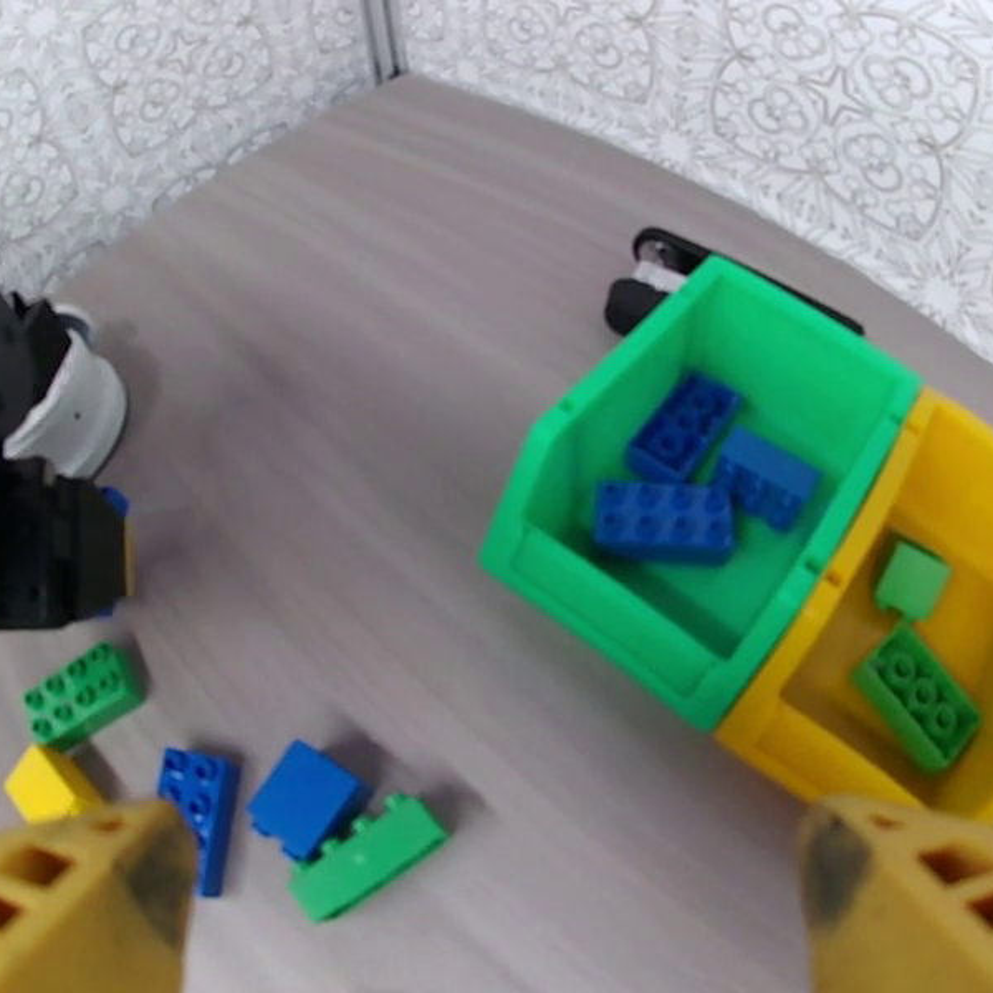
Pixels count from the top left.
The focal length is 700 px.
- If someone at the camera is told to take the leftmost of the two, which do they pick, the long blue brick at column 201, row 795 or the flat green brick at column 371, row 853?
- the long blue brick
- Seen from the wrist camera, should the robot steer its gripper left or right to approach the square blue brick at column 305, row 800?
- left
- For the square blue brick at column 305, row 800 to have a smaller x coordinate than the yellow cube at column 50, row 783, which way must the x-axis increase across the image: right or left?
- left
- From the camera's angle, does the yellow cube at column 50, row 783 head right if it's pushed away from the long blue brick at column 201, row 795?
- no
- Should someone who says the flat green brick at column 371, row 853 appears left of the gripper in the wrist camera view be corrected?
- no
